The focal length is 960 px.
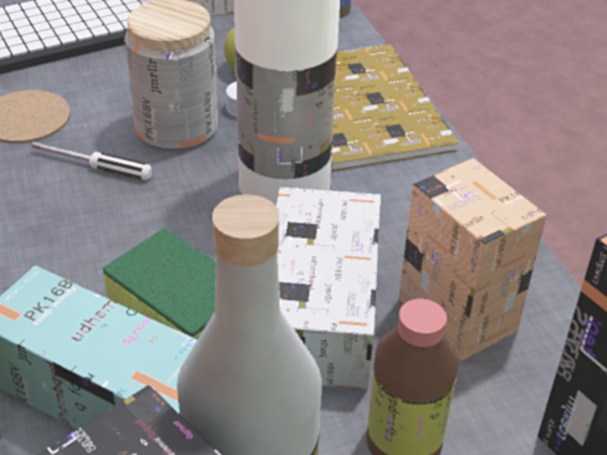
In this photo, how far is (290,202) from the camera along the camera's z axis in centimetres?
80.9

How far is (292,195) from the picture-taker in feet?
2.67

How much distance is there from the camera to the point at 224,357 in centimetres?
46.5

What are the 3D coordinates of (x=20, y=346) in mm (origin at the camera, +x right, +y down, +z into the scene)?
(-199, 84, 673)

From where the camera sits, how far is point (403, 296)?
2.638 feet

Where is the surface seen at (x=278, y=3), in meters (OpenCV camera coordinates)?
(-0.020, -0.176, 0.753)

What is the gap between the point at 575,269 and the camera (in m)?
2.15

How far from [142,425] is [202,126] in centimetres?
53.6

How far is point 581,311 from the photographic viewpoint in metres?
0.62

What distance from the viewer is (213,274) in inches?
30.43

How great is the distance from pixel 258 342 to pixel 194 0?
2.550ft

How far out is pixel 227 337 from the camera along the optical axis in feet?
1.51

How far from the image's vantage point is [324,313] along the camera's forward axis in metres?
0.71

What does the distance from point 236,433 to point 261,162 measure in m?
0.42

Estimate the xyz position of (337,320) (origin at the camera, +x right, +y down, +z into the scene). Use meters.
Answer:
(0.025, 0.068, 0.708)
